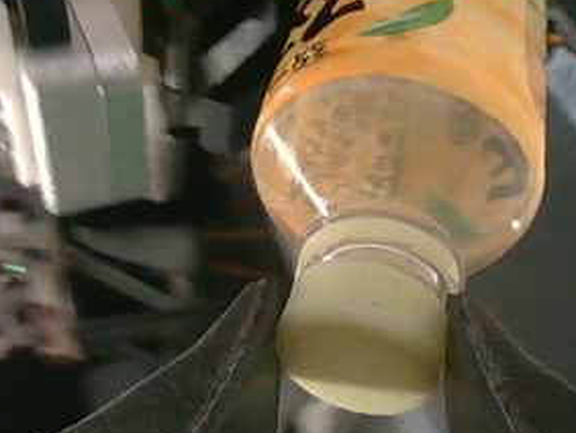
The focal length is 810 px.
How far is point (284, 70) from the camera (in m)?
0.17
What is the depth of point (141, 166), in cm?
18.3
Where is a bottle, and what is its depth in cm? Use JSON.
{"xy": [397, 154], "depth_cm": 15.9}
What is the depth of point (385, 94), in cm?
15.5
